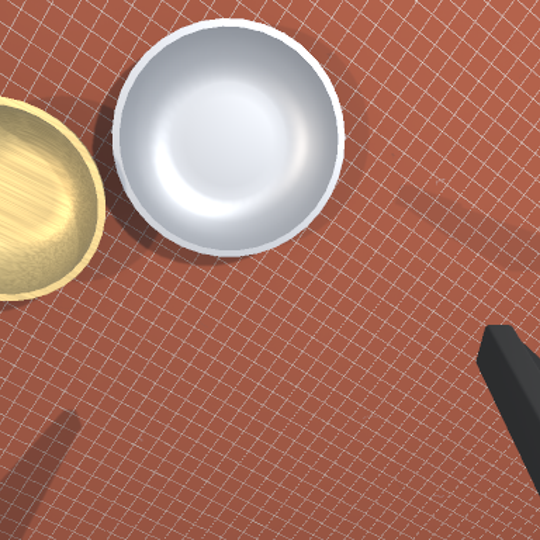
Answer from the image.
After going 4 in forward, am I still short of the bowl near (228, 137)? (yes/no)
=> Yes.
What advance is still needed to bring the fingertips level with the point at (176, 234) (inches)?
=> It's 5.6 in.
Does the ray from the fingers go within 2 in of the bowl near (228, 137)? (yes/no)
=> Yes.
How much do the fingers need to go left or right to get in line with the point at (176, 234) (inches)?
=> Something like 1.3 in left.
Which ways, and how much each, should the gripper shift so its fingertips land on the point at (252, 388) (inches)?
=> The fingertips need to go 0.1 in right, 5.7 in down and 5.7 in forward.
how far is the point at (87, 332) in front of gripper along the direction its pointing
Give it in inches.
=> 5.6 in forward.
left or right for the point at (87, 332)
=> Going by the photo, left.
